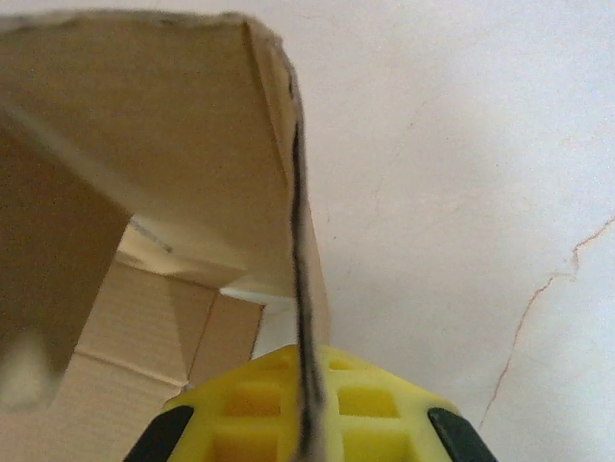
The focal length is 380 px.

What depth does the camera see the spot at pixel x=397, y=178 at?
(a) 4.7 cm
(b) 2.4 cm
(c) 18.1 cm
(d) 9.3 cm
(c) 18.1 cm

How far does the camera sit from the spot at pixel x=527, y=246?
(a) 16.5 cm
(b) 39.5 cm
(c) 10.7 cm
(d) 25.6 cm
(a) 16.5 cm

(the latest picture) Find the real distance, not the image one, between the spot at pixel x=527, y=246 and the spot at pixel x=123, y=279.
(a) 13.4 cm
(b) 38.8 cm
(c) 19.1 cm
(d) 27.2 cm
(c) 19.1 cm

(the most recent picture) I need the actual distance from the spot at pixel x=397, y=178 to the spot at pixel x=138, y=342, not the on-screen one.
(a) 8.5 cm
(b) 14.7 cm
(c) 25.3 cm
(b) 14.7 cm

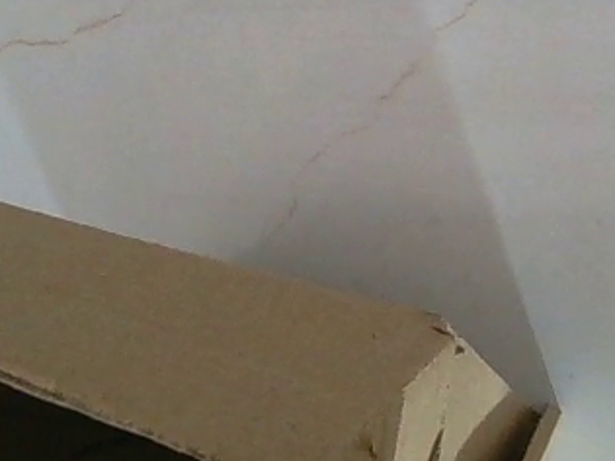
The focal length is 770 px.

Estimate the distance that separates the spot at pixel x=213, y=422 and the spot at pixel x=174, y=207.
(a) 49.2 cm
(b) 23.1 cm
(b) 23.1 cm

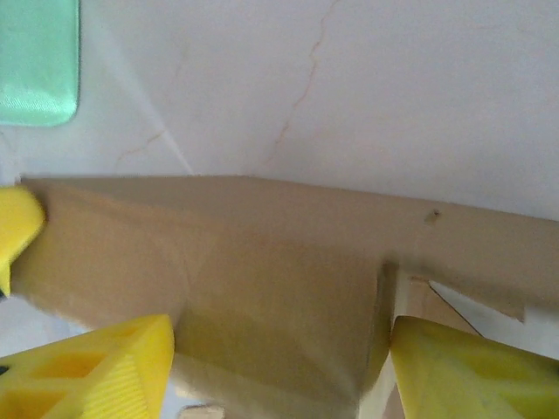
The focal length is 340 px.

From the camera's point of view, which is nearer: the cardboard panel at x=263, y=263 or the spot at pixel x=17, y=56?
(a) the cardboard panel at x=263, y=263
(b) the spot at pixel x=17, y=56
(a) the cardboard panel at x=263, y=263

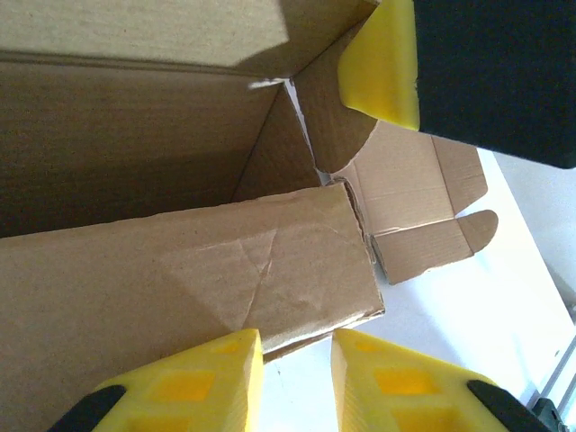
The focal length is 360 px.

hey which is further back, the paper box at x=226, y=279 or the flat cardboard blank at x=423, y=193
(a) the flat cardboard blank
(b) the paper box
(a) the flat cardboard blank

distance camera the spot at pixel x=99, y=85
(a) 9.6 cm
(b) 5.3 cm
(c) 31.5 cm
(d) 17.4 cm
(a) 9.6 cm

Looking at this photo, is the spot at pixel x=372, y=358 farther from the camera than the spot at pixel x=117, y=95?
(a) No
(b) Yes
(a) No

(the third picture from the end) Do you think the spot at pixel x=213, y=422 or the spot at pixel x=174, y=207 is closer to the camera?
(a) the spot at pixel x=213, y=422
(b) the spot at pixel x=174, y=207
(a) the spot at pixel x=213, y=422

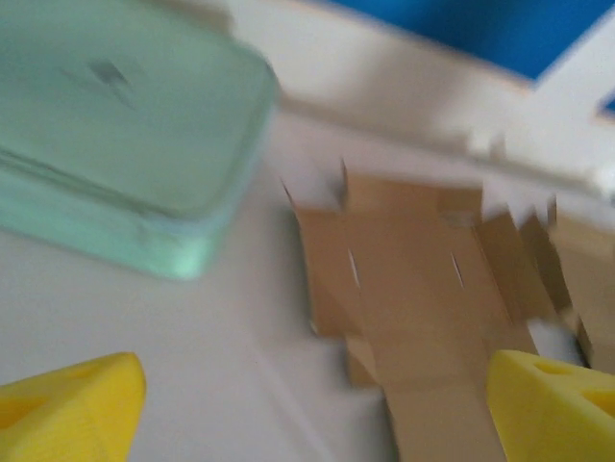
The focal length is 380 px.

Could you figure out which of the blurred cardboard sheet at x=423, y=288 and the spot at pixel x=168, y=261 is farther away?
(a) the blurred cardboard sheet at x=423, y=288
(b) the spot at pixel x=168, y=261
(a) the blurred cardboard sheet at x=423, y=288

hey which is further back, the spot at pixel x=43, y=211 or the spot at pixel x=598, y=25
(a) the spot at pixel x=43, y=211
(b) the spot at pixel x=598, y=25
(b) the spot at pixel x=598, y=25

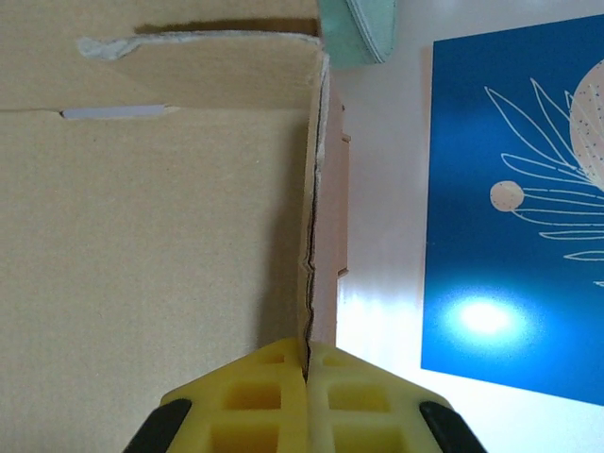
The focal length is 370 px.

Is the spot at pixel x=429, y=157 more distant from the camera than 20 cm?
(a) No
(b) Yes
(b) Yes

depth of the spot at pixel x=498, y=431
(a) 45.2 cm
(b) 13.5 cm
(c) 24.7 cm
(a) 45.2 cm

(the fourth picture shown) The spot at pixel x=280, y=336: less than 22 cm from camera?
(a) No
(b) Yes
(b) Yes

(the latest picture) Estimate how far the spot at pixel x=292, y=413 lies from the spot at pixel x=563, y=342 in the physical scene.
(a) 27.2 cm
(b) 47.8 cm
(b) 47.8 cm

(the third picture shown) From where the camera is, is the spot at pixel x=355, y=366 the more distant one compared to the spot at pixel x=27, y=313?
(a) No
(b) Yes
(a) No

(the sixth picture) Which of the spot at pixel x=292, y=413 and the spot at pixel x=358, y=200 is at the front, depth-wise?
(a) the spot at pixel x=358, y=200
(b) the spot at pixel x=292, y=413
(b) the spot at pixel x=292, y=413

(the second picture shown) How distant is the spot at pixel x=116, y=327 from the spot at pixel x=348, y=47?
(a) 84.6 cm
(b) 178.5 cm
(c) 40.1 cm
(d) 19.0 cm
(d) 19.0 cm

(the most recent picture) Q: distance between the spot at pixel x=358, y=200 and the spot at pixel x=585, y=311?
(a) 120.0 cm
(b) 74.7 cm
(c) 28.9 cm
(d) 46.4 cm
(c) 28.9 cm

